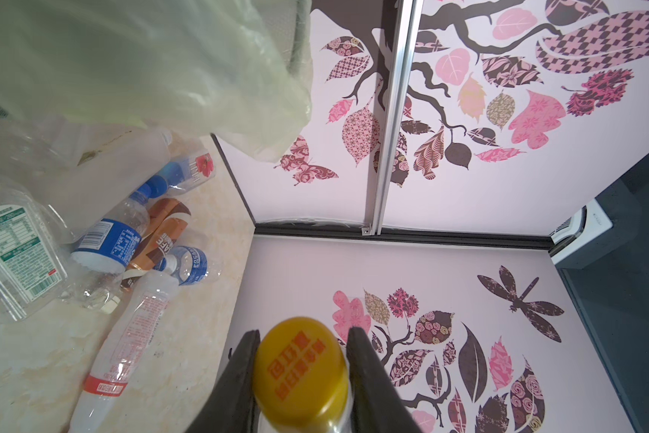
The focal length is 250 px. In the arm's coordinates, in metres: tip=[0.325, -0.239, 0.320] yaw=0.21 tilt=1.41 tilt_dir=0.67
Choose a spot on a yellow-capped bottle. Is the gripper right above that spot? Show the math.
Yellow-capped bottle: at (300, 372)
Spot straight below the gripper: left of the image
Offset right in the image ≈ -0.023 m, ignoring height (the point only appears right of the landing spot because of the viewpoint)
Offset up in the image ≈ 0.006 m
Image right, in the arm's axes = (cos(yaw), sin(yaw)) = (cos(0.21), sin(0.21)) = (0.978, 0.208)
Image up, in the arm's axes = (-sin(yaw), cos(yaw)) = (-0.208, 0.978)
Move = offset right × image right + offset up × image up = -0.023 × (0.978, 0.208) + 0.006 × (-0.208, 0.978) = (-0.024, 0.001) m
New position = tip + move = (0.325, -0.239) + (-0.024, 0.001) = (0.301, -0.238) m
Length of the move = √((-0.024)² + 0.001²) = 0.024 m
Lined up (within 0.02 m)? 0.024 ≥ 0.02, so no
